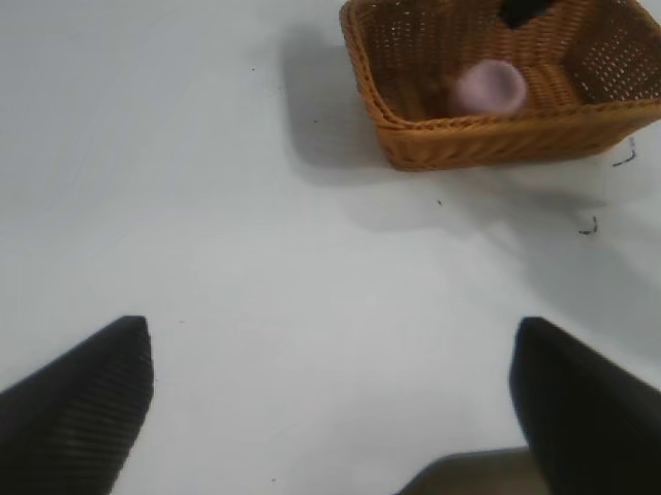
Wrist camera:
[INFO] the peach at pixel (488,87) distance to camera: 437 mm
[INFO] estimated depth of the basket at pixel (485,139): 394 mm
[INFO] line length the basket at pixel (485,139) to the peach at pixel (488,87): 68 mm
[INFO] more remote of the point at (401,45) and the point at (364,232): The point at (401,45)
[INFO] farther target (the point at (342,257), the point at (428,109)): The point at (428,109)
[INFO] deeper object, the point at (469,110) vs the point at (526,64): The point at (526,64)
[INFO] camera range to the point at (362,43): 419 mm
